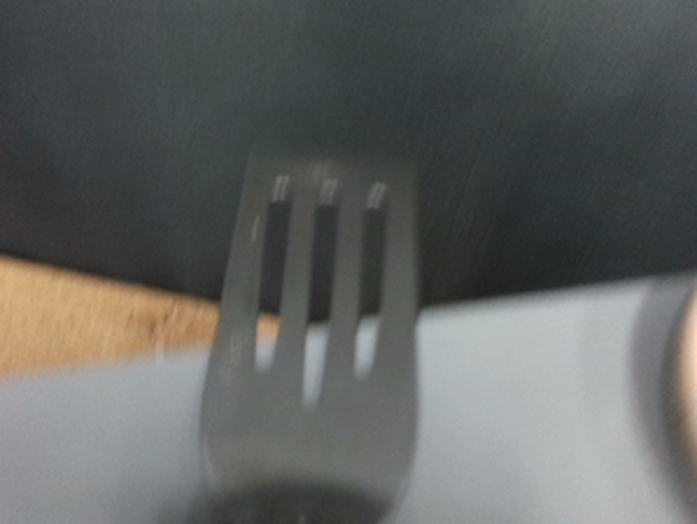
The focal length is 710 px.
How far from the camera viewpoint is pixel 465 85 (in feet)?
0.925

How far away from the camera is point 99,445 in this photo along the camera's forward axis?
13.3cm

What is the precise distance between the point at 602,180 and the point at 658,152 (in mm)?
25

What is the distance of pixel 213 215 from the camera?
0.373 meters

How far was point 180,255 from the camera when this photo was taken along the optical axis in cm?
40.4

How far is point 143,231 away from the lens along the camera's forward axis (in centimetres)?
39.4

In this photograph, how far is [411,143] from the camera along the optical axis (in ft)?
1.020

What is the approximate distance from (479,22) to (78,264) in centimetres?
28.3

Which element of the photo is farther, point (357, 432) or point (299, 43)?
point (299, 43)

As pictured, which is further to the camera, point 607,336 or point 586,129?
point 586,129

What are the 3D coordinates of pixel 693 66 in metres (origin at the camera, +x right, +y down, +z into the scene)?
(0.127, -0.072, 0.264)

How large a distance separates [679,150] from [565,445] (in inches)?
7.71

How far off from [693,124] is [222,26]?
0.622ft

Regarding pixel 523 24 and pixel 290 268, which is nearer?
pixel 290 268

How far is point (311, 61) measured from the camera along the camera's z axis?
11.33 inches

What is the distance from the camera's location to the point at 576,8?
0.250 meters

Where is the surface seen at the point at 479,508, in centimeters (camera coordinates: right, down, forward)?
(2.4, 4.6, 13.3)

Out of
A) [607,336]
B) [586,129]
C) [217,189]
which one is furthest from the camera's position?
[217,189]

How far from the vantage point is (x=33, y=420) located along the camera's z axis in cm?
13.4

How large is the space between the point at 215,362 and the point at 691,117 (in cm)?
22.5

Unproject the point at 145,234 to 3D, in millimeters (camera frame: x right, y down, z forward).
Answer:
(-112, -15, 395)

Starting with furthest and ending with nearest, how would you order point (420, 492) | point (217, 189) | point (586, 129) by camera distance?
point (217, 189) → point (586, 129) → point (420, 492)

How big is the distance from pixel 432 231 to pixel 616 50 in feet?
0.409
